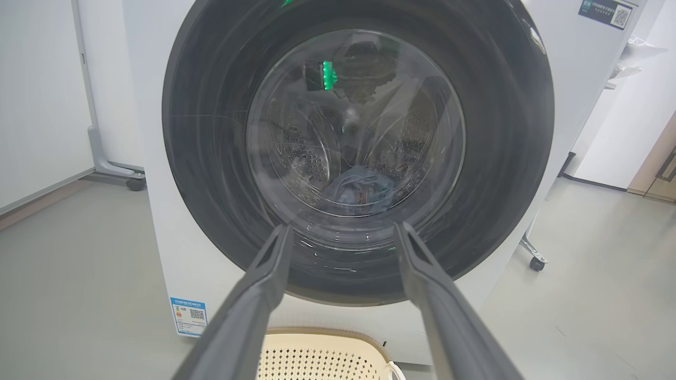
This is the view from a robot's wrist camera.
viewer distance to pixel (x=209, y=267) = 0.396 m
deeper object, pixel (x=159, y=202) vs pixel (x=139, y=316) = pixel (x=139, y=316)
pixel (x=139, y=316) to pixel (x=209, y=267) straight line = 0.276 m
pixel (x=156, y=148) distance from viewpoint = 0.311 m
